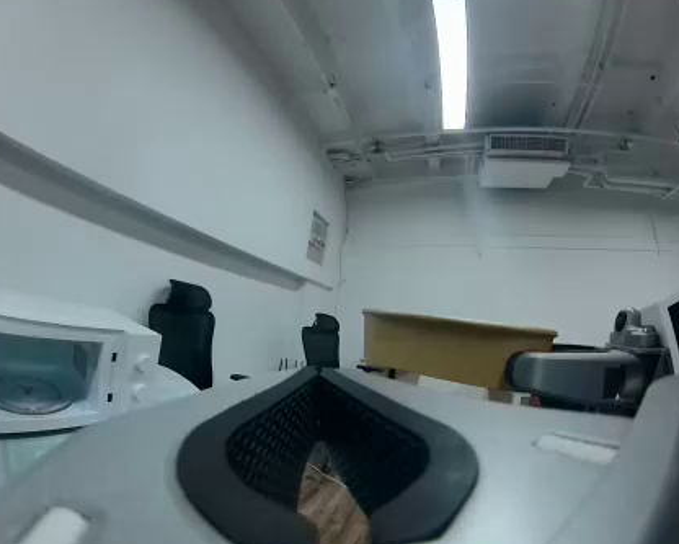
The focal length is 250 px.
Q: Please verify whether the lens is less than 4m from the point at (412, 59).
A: yes
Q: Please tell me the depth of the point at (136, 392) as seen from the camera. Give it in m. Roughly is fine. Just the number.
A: 0.5
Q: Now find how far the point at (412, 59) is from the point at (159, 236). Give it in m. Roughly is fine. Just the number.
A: 2.4
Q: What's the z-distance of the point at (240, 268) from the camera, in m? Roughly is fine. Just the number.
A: 1.9
